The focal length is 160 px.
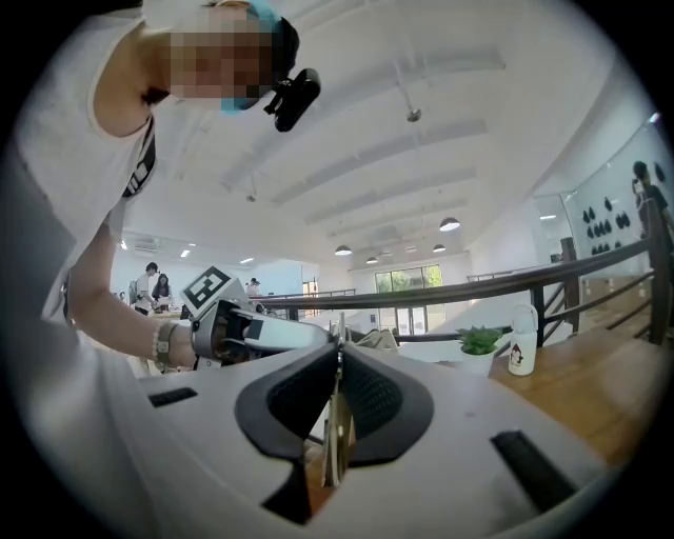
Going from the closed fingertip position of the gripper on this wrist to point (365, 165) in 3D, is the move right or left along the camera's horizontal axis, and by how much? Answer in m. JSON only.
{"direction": "right", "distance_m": 0.641}

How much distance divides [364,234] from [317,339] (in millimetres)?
5971

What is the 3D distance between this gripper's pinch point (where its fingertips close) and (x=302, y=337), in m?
0.04

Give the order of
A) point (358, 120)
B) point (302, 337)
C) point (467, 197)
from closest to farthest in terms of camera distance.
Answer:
point (302, 337) < point (358, 120) < point (467, 197)

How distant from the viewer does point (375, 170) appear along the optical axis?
11.017ft

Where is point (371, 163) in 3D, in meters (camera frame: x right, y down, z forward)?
(0.741, -2.257, 3.168)

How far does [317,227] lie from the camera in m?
5.66

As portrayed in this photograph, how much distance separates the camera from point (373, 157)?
9.921 feet

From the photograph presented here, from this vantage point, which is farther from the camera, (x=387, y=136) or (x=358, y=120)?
(x=387, y=136)

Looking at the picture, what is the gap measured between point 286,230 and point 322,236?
4.691ft

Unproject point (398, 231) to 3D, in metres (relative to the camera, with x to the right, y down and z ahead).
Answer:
(2.282, -1.249, 5.697)

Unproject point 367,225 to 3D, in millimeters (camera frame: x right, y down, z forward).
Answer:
(1006, -1340, 5391)

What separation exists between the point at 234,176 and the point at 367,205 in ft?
11.64

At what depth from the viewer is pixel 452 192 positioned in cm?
374.5

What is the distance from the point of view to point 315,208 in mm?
4783

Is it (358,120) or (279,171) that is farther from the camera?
(279,171)

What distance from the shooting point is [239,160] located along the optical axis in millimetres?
2539

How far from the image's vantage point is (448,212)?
174.87 inches

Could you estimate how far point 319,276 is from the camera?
6.66 metres

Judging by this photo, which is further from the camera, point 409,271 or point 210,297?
point 409,271

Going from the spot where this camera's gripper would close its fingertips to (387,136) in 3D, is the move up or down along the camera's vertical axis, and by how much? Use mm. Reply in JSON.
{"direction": "up", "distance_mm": 2532}

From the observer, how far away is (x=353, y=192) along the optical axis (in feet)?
13.55

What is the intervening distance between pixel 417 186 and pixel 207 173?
5.12 meters

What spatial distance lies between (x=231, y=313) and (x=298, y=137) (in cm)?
333.6

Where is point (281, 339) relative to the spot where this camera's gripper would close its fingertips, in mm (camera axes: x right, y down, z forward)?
(-44, 15, 24)

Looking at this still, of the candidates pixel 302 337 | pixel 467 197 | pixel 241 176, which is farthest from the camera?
pixel 467 197

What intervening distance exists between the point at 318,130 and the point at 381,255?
5.24 metres
